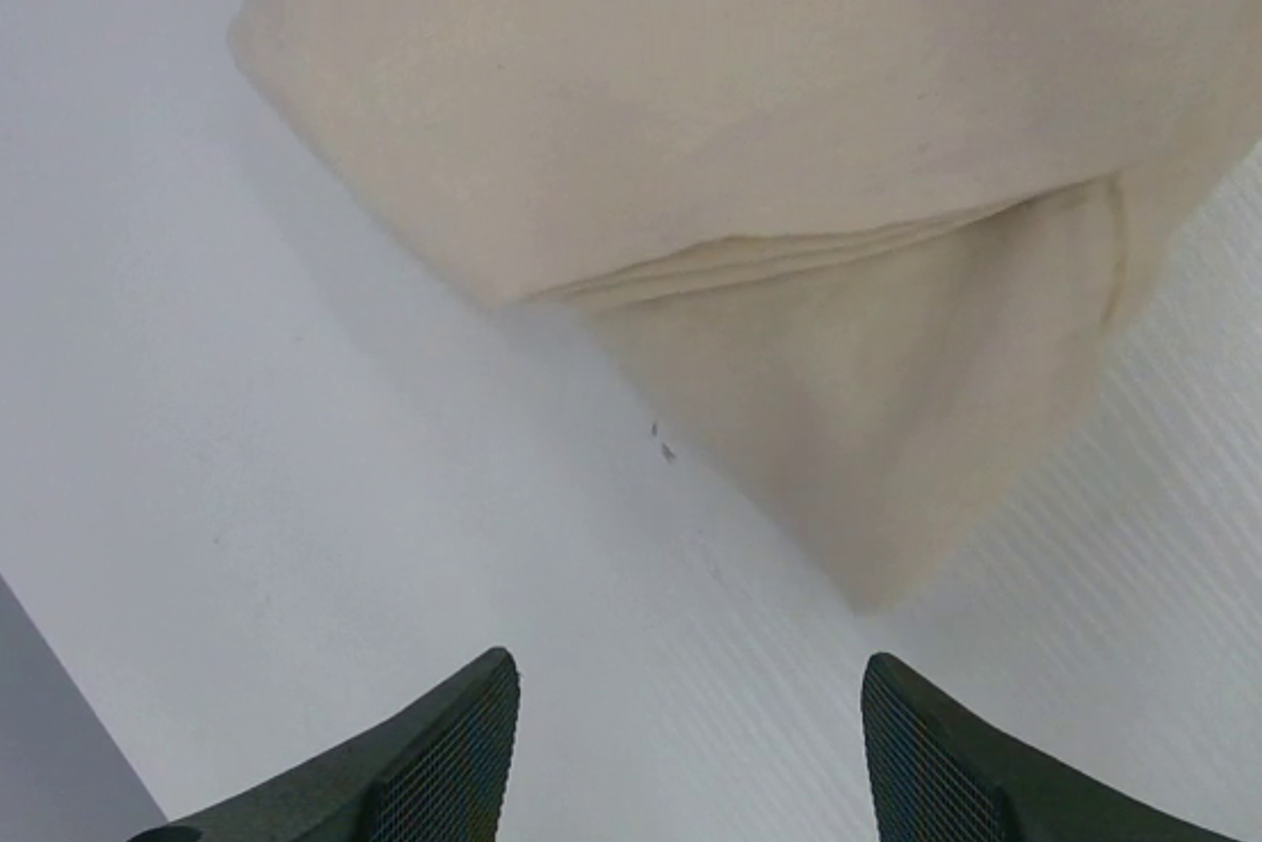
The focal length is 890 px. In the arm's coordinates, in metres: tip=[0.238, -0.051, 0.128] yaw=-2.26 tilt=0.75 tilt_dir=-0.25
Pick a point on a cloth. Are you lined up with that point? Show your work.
Cloth: at (859, 224)
Going straight down, the gripper lands at: (840, 544)
Offset right in the image ~ 0.002 m
Offset up in the image ~ 0.087 m
Image right, in the arm's axes = (cos(yaw), sin(yaw)) = (cos(-2.26), sin(-2.26)) = (-0.636, -0.772)
Image up, in the arm's axes = (-sin(yaw), cos(yaw)) = (0.772, -0.636)
Move = offset right * image right + offset up * image up = 0.002 * (-0.636, -0.772) + 0.087 * (0.772, -0.636) = (0.066, -0.057) m
Target = tip + move = (0.238, -0.051) + (0.066, -0.057) = (0.304, -0.108) m
Length of the move = sqrt(0.066**2 + (-0.057)**2) = 0.087 m
Lined up (within 0.02 m)? 0.087 >= 0.02, so no
